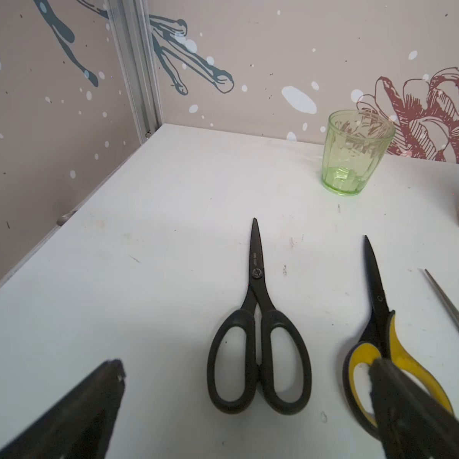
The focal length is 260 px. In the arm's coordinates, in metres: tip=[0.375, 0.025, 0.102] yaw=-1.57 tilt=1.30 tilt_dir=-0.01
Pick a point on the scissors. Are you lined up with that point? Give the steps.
Scissors: at (240, 319)
Going straight down, the gripper lands at: (241, 431)
Offset right in the image ≈ -0.002 m
Offset up in the image ≈ 0.066 m
Image right, in the arm's axes = (cos(yaw), sin(yaw)) = (cos(-1.57), sin(-1.57)) = (0.001, -1.000)
Image up, in the arm's axes = (-sin(yaw), cos(yaw)) = (1.000, 0.001)
Move = offset right * image right + offset up * image up = -0.002 * (0.001, -1.000) + 0.066 * (1.000, 0.001) = (0.066, 0.002) m
New position = tip + move = (0.375, 0.025) + (0.066, 0.002) = (0.441, 0.027) m
Distance to move = sqrt(0.066^2 + 0.002^2) = 0.066 m
Lined up (within 0.02 m)? 0.066 >= 0.02, so no
